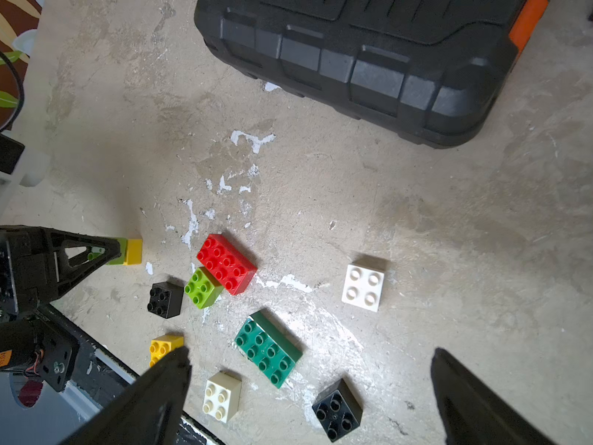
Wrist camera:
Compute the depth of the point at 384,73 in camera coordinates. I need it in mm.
Estimated at 169 millimeters.
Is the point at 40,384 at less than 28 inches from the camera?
yes
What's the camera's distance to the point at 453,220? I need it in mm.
Looks like 211 millimeters.
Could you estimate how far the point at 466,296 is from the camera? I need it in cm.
It's roughly 20.4 centimeters from the lens.
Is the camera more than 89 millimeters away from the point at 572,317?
yes
